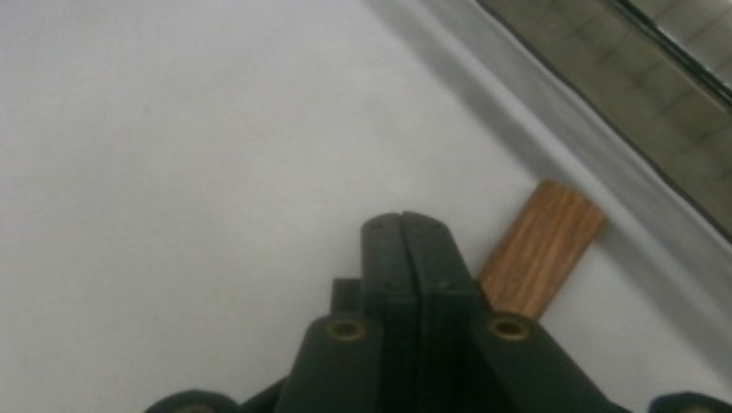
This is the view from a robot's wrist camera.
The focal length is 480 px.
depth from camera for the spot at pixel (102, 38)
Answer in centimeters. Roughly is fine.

14 centimeters

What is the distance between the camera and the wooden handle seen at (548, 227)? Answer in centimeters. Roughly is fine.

11 centimeters

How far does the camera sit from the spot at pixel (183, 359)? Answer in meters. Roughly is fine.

0.11 meters

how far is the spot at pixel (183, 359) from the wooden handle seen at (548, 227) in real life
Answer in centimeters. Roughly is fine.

9 centimeters

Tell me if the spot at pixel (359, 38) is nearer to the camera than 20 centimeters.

yes

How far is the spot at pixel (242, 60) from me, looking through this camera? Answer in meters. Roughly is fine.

0.13 meters

